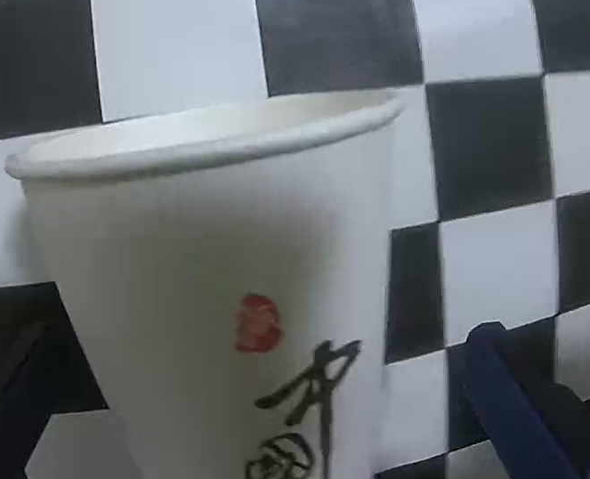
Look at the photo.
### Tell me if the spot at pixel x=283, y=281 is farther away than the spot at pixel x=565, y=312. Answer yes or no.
No.

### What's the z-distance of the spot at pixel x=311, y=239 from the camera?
7.9 cm.

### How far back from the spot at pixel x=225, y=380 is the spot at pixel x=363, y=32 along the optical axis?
5.7 cm.

